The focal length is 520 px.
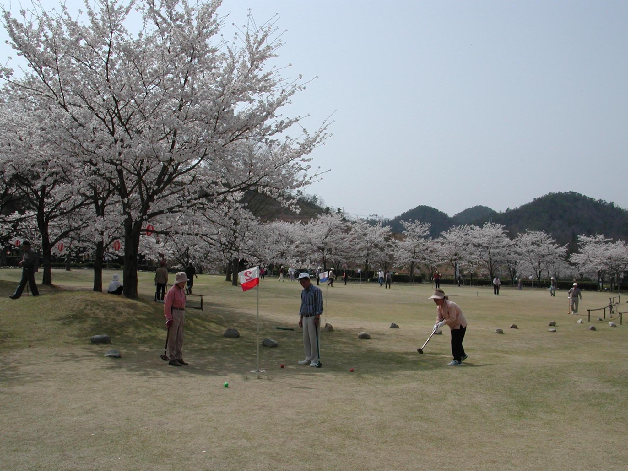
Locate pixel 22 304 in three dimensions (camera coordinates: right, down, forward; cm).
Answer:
(-857, 204, 1528)

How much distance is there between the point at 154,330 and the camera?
14.0 meters

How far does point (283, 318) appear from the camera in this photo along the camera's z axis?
67.4ft

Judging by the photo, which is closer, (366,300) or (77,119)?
(77,119)

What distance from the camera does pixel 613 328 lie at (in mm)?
19594

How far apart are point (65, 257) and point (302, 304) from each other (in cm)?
5078

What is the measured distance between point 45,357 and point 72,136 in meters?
7.48

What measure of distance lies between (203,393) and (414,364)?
5.04 meters

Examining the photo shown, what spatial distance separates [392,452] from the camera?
5422 mm

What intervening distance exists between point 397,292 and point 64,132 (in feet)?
116

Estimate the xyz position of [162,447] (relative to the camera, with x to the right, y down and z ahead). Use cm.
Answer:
(-158, 222, 542)

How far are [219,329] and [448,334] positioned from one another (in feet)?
23.8

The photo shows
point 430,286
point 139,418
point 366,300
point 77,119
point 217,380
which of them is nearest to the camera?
point 139,418

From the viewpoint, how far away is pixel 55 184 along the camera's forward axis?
24.1 meters

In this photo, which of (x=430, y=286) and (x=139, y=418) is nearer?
(x=139, y=418)

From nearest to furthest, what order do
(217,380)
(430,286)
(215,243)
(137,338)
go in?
(217,380), (137,338), (215,243), (430,286)

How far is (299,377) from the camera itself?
975 cm

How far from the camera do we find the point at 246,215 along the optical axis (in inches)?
748

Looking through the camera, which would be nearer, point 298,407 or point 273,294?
point 298,407

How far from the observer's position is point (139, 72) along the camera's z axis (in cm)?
1598

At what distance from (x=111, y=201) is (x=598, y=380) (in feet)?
63.6

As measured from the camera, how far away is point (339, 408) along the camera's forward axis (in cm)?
720

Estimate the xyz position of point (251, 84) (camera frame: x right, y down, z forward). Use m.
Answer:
(-2.05, -4.95, 17.02)
